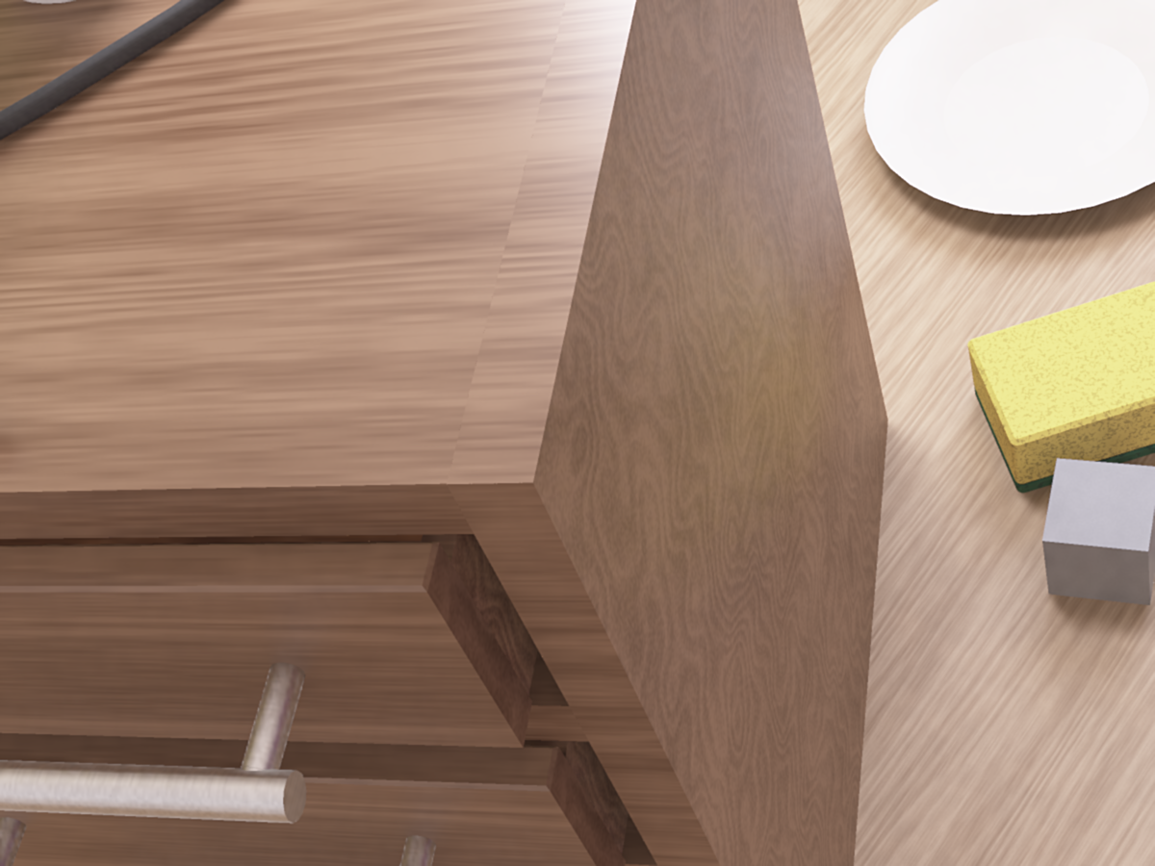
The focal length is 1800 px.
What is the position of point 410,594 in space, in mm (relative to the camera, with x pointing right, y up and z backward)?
(-34, -33, -364)

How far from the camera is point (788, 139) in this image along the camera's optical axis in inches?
23.61

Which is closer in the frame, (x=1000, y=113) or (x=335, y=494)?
(x=335, y=494)

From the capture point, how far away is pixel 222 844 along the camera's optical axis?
495 mm

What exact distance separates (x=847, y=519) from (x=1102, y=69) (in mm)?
334

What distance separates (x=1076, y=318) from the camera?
0.77 metres

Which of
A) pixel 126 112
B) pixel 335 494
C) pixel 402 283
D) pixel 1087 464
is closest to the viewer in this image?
pixel 335 494

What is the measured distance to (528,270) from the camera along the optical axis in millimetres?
379

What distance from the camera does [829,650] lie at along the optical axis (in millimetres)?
647

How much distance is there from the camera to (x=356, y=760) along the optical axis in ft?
1.48

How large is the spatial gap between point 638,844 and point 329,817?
0.09 m

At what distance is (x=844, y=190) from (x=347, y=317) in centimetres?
55.3

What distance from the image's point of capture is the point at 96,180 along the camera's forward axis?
437mm

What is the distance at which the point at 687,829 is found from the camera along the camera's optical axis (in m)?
0.47

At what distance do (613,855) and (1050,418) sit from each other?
1.115 feet

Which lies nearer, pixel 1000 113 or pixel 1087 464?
pixel 1087 464

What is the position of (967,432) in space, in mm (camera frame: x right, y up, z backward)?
(172, 0, -791)

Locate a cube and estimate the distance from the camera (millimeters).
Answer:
(1101, 531), 698 millimeters
